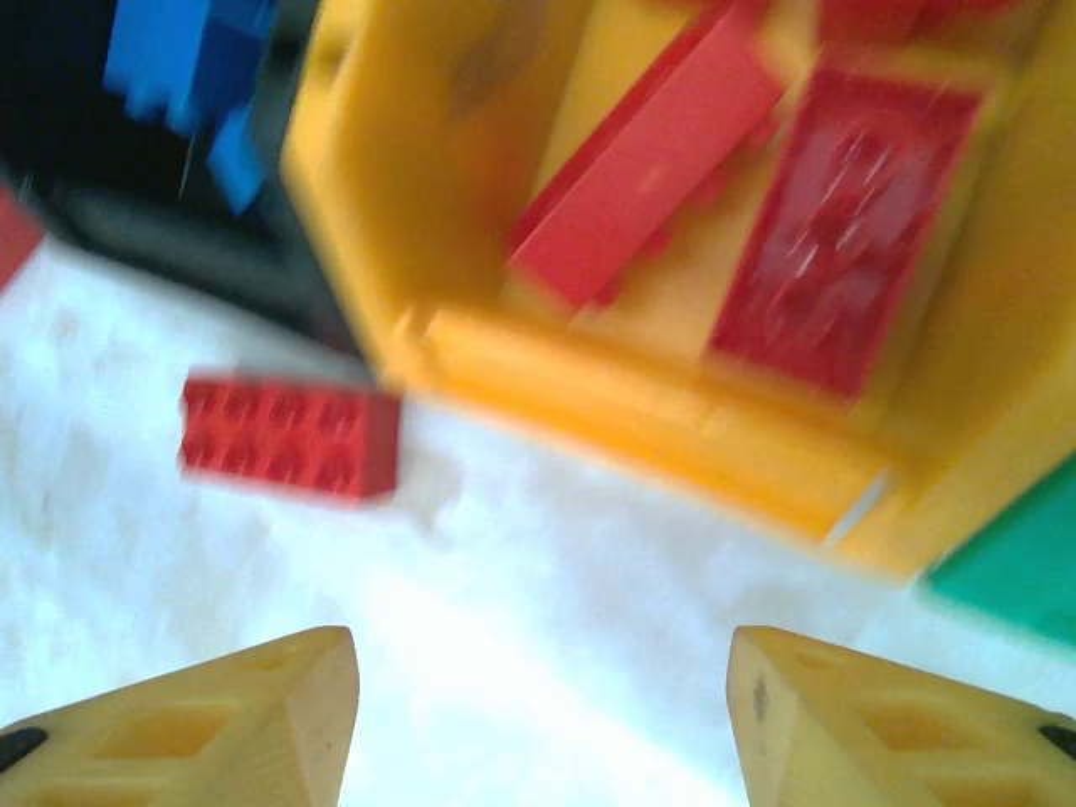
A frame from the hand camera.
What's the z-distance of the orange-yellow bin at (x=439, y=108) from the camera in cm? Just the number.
12.6
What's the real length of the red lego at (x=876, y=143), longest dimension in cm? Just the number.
6.2
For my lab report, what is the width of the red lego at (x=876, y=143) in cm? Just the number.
3.1
